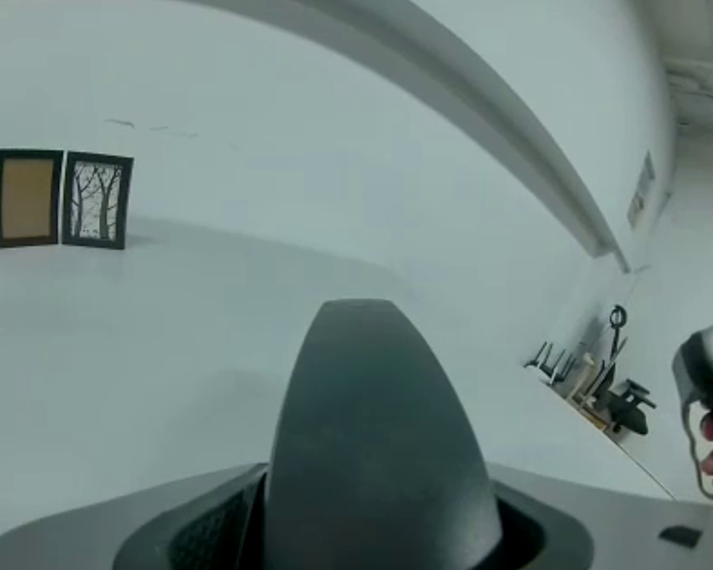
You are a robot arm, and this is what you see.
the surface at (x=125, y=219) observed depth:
37 cm
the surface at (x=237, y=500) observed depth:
7 cm
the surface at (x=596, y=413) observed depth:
124 cm
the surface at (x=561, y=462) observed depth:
21 cm
